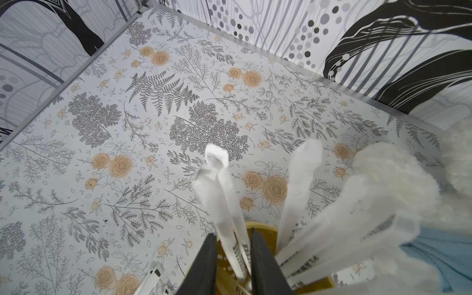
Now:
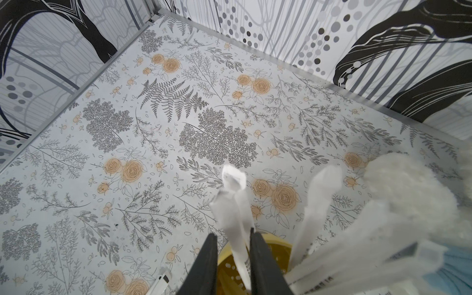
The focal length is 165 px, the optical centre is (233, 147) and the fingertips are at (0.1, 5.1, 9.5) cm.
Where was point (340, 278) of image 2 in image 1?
[324, 257]
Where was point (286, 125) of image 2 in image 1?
[277, 118]
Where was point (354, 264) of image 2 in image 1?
[335, 240]
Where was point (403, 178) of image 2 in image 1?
[389, 165]
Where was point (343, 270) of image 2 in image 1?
[326, 248]
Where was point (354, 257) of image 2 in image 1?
[335, 232]
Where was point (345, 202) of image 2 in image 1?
[335, 191]
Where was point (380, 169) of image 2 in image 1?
[368, 158]
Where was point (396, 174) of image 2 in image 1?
[382, 162]
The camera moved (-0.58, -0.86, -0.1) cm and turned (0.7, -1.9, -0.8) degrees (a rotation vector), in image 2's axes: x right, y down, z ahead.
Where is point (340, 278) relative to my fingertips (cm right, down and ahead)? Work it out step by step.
Match in image 1: (324, 257)
Lens distortion: small
Corrected for the turn = (324, 257) rotated by (-0.7, 1.9, 0.8) degrees = (330, 263)
Parallax in y = 263 - 278 = -15 px
Pixels from centre = 263 - 147 = 116 px
Depth = (focal length * move down - pixels from centre * move ahead) / parallax = (165 * (-0.86) - 116 * (-0.1)) / (-15) = (-141.9 - (-11.6)) / (-15) = -130.3 / (-15) = 8.7 cm
Right of the camera ~ 5.6 cm
Down from the camera ~ 6.4 cm
Offset = (right, down, depth) - fingertips = (5.6, 6.4, 8.7) - (0.1, 5.1, 9.5) = (5.5, 1.3, -0.8) cm
If I closed now, would that point be between the fingertips? no
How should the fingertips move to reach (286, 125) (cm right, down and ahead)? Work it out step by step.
Match in image 1: (277, 118)
Lens distortion: small
Corrected for the turn = (277, 118) rotated by (-0.7, 1.9, 0.8) degrees = (283, 120)
Parallax in y = 120 - 125 = -5 px, too small to triangulate
Depth ~ 32.5 cm
Right of the camera ~ 10.4 cm
Down from the camera ~ -4.0 cm
Offset = (right, down, depth) - fingertips = (10.4, -4.0, 32.5) - (0.1, 5.1, 9.5) = (10.3, -9.1, 23.0) cm
If I closed now, would that point be between the fingertips? no
